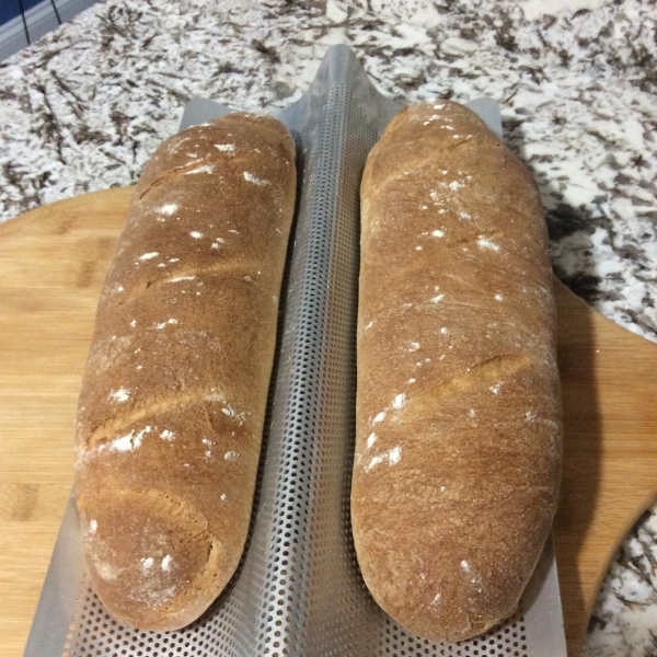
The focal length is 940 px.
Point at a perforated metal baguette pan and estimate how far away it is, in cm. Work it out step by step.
Position in the image: (301, 449)
Edges: (262, 655), (349, 50)
Size in pixels = √((349 - 262)² + (655 - 50)²) = 611 px
Physical size ≈ 29.0 cm
Depth = focal length · physical size / size in pixels = 940 · 29.0 / 611 = 44.6 cm
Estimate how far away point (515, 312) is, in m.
0.464
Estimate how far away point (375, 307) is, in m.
0.492
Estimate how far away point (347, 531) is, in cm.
44.9
